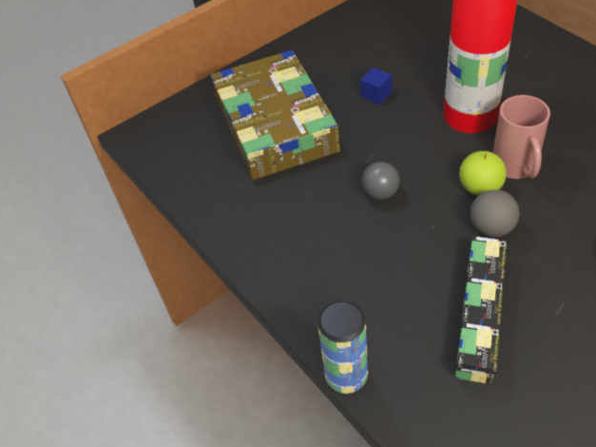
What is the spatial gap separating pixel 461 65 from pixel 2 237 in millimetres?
1386

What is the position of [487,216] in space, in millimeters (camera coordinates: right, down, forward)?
(257, -10, 944)

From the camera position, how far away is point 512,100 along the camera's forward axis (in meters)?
1.016

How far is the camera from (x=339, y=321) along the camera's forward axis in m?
0.771

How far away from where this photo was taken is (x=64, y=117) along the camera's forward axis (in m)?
2.198

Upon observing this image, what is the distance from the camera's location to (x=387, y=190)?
101.5cm

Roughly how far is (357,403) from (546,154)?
0.506 meters

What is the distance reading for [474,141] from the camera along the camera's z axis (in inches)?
43.69

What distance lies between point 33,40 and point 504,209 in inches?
80.49

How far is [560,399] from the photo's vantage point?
0.827 meters

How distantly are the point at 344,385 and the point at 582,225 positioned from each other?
424 mm

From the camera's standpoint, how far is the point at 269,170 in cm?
109.9

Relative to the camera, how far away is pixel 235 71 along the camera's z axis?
118.6 centimetres

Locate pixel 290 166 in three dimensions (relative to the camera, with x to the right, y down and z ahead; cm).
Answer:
(-1.2, -9.0, 110.9)

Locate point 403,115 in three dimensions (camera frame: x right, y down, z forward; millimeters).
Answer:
(176, -180, 1162)

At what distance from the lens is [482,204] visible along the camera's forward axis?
3.118 feet

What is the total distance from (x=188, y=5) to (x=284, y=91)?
60.60 inches
